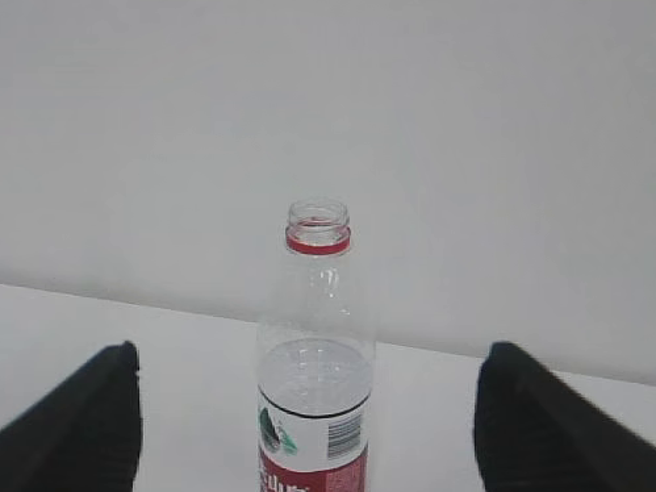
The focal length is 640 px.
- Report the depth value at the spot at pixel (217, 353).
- 564 mm
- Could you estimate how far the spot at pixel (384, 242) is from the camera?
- 566 mm
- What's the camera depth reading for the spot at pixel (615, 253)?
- 528 mm
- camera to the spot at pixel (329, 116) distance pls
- 524 mm
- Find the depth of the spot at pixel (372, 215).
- 557 mm
